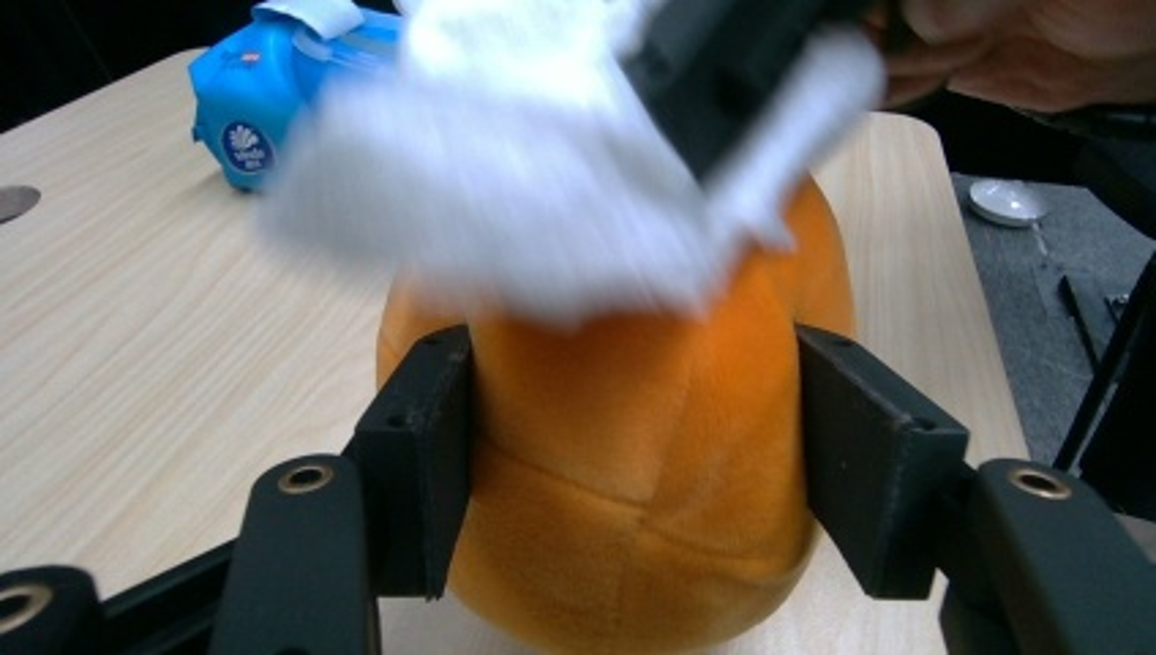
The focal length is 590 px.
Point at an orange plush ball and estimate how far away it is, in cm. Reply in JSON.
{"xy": [636, 541], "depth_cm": 7.4}
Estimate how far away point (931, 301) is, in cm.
25.8
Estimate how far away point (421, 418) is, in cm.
6.9
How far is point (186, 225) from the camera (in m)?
0.312
